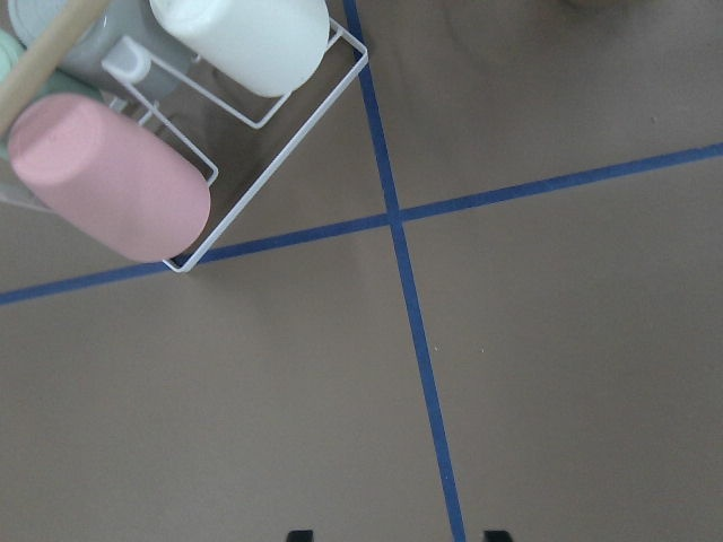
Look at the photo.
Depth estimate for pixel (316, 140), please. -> About 41.5 centimeters.
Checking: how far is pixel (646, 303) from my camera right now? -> About 39.5 centimeters.
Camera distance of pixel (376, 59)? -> About 41.3 centimeters.
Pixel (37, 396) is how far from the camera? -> About 42.7 centimeters.
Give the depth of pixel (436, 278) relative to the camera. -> About 40.7 centimeters.
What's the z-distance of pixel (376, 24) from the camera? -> About 41.4 centimeters.
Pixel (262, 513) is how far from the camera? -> About 41.3 centimeters.
